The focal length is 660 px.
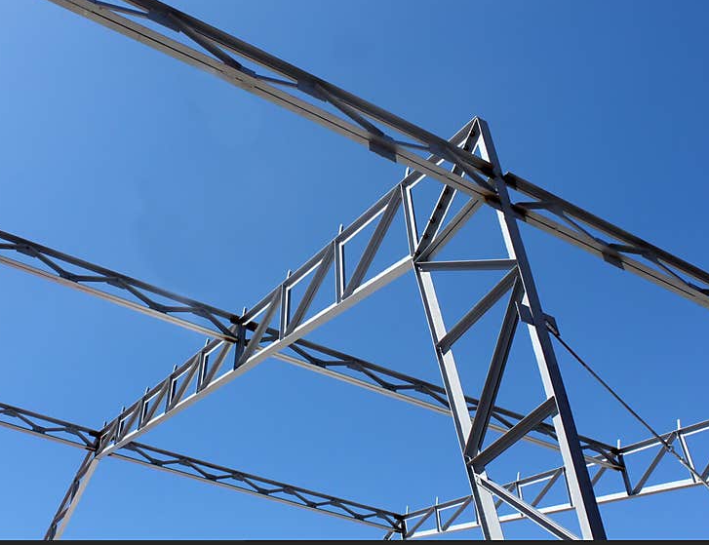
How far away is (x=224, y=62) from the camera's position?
6.47m

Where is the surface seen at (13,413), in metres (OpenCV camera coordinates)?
(-7.25, 3.00, 13.92)

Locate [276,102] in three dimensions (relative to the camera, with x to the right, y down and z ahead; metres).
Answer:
(-0.79, -1.72, 6.67)

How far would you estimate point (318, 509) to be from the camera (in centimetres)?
1697

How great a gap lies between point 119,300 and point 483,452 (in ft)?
22.6

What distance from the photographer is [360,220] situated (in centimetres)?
926

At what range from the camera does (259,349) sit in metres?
10.6

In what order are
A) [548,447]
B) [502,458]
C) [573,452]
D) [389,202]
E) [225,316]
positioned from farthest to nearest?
[548,447] > [225,316] > [389,202] > [502,458] > [573,452]

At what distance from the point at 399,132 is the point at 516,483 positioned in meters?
11.6

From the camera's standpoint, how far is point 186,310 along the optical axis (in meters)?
11.1

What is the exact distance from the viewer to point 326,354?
11.8 metres

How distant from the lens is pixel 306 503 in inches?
662

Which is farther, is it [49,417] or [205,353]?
[49,417]

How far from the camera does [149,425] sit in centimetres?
1241

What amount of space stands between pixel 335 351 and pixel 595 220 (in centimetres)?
534

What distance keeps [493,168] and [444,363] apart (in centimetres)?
229

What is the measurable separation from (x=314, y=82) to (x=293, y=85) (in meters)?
0.25

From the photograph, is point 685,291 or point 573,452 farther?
point 685,291

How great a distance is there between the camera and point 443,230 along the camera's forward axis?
7.51 meters

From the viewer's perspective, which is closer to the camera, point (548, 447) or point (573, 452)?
point (573, 452)

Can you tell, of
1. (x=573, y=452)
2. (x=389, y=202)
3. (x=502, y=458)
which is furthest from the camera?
(x=389, y=202)

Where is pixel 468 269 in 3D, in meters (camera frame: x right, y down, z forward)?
(1.24, -0.03, 7.15)

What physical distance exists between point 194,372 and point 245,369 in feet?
5.54
